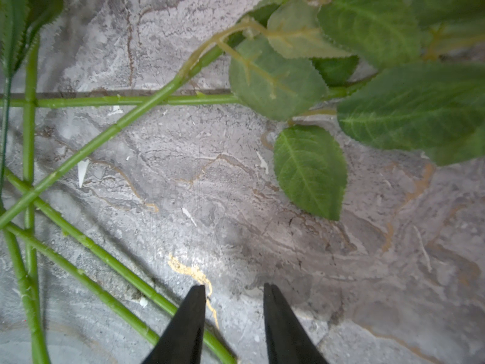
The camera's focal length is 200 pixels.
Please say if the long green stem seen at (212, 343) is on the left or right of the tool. left
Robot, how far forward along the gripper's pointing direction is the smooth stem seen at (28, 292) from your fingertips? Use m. 0.030 m
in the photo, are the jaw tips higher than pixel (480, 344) yes
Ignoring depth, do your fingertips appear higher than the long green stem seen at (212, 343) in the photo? yes
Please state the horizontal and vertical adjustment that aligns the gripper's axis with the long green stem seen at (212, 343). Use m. left: 0.015 m; down: 0.052 m
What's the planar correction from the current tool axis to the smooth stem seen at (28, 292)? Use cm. left: 14.6 cm; down: 4.2 cm
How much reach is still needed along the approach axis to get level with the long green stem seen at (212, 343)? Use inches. 0.3 in
